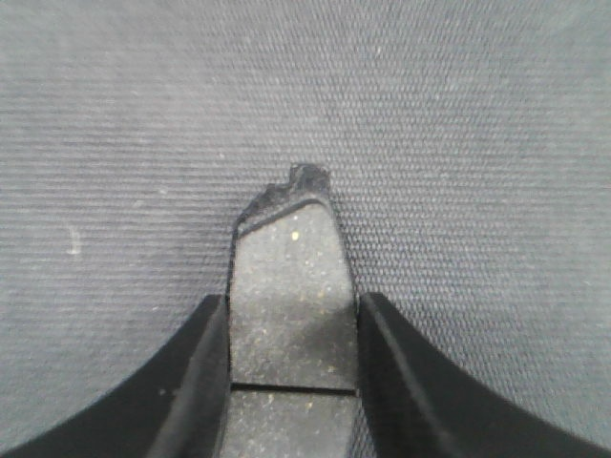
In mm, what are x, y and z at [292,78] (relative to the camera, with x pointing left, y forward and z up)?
(0, 159, 44)

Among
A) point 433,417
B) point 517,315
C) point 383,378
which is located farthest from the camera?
point 517,315

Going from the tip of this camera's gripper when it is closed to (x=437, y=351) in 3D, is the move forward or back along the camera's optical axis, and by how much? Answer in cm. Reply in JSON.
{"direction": "back", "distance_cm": 3.2}

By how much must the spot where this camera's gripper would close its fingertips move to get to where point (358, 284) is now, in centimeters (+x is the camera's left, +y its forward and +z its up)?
(-2.0, 3.0, 0.5)

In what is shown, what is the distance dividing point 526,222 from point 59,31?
0.169 metres

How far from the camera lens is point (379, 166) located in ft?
0.514

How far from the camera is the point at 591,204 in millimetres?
155

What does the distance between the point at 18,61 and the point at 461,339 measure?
174mm

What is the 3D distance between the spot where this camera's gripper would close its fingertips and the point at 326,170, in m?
0.055

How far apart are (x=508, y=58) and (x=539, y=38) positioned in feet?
0.041

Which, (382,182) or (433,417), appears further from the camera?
(382,182)

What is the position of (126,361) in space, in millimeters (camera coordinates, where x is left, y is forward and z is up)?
(55, 155, -50)

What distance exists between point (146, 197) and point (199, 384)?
90mm

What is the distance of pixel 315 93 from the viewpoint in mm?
158

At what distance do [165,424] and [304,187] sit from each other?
2.93 inches

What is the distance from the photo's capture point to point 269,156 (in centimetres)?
15.7

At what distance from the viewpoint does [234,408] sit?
0.115 meters

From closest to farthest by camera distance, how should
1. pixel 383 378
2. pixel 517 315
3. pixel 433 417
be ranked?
1. pixel 433 417
2. pixel 383 378
3. pixel 517 315

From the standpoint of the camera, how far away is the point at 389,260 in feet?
0.510

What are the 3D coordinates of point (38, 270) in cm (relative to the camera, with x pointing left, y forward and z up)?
(8.4, 15.7, -2.1)

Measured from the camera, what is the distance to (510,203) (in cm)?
15.6

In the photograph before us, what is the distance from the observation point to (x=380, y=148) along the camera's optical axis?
15.7cm

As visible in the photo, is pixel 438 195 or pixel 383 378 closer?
pixel 383 378

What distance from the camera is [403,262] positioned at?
0.155 m

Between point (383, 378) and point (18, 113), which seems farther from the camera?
point (18, 113)

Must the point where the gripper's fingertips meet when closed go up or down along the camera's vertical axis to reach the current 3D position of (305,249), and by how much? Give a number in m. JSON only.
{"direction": "up", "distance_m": 0.020}

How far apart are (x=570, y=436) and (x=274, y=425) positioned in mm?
66
